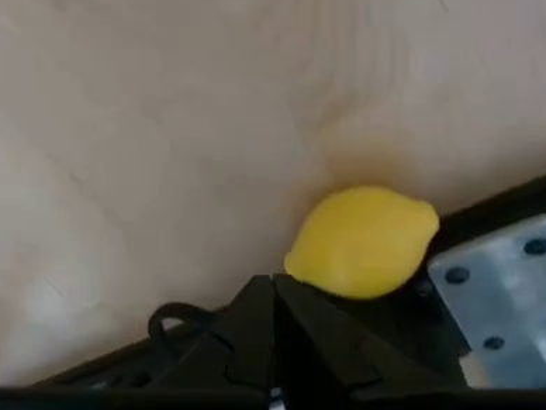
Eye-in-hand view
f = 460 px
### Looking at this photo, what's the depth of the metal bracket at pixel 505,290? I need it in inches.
7.9in

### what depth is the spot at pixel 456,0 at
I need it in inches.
6.2in

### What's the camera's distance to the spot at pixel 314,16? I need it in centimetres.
15.7cm

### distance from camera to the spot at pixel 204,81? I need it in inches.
6.6in

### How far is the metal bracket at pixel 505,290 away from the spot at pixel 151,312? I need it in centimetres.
17.3cm

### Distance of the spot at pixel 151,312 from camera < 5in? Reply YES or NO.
NO

